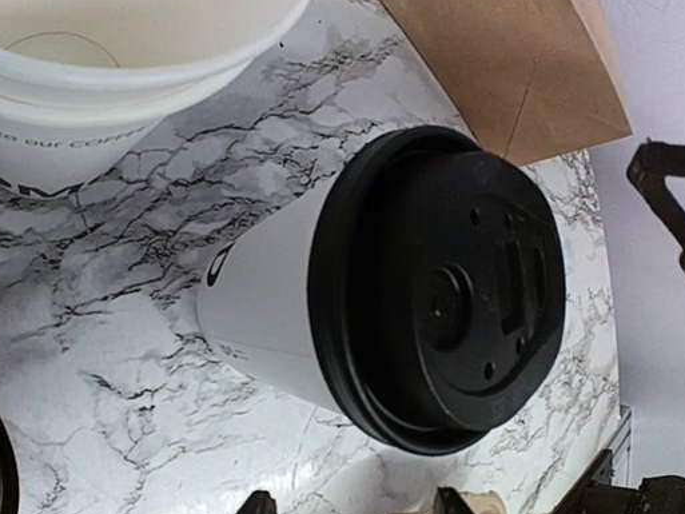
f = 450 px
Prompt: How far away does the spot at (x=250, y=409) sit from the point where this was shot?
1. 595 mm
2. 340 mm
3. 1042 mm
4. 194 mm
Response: 4.

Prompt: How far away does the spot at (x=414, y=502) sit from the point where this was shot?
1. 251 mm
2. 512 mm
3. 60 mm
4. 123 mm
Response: 1.

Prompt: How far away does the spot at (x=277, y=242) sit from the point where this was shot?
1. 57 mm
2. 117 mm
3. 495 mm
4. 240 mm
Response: 2.

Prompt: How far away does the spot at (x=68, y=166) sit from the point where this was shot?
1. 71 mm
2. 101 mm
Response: 2.

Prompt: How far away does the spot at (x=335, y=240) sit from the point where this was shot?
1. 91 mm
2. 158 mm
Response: 1.

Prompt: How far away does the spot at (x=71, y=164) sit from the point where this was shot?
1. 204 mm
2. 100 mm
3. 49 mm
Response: 2.

